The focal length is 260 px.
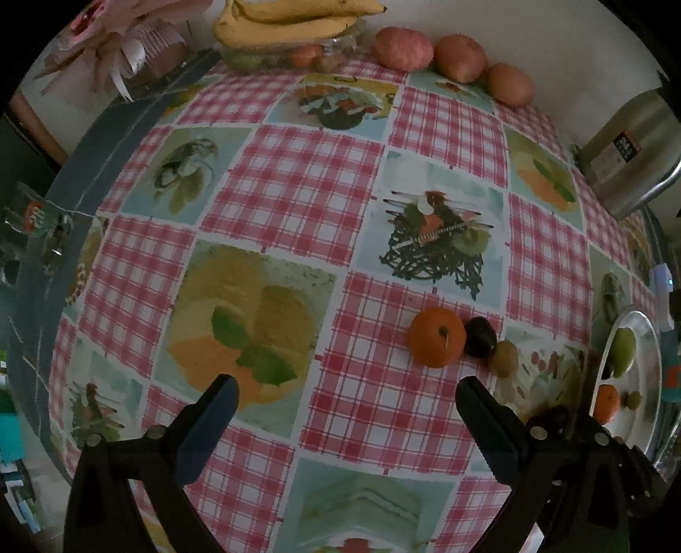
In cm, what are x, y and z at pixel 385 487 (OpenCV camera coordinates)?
(2.7, 12.8, 14.3)

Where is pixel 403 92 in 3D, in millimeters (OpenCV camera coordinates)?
(66, -233, 222)

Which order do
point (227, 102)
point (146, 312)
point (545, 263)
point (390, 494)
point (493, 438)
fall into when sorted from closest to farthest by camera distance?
point (493, 438) < point (390, 494) < point (146, 312) < point (545, 263) < point (227, 102)

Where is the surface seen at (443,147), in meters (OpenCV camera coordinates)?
(0.093, -0.143, 0.204)

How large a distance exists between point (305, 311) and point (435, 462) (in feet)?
0.457

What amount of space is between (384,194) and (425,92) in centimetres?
17.9

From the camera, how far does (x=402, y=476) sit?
0.476 ft

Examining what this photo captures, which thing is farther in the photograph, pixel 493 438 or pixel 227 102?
pixel 227 102

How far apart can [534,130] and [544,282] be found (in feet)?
0.777

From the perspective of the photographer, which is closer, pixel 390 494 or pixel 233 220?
pixel 390 494

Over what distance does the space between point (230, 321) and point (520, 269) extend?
22.8cm

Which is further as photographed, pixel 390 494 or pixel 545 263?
pixel 545 263

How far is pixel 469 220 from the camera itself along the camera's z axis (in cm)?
18.9

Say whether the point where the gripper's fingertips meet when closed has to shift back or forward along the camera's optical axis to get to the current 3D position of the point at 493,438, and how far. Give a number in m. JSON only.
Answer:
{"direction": "back", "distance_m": 0.061}

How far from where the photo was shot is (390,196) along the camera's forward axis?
7.49 inches

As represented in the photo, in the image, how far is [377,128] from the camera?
20.6cm

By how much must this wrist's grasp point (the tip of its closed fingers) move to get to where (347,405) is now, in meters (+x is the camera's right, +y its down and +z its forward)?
(0.002, 0.033, 0.026)

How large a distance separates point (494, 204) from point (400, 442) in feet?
0.681

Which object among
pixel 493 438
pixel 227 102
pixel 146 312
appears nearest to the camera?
pixel 493 438

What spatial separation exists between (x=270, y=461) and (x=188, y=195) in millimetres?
222

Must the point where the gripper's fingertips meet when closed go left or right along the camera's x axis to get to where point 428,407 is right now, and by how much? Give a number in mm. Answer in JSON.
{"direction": "right", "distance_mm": 56}

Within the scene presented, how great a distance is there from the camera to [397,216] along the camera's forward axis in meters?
0.187

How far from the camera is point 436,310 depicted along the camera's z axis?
0.149m

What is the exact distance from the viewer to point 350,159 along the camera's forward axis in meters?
0.197

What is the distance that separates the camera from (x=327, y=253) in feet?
0.585

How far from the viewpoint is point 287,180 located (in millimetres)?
191

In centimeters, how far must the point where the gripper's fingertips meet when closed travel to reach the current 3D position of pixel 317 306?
5.3
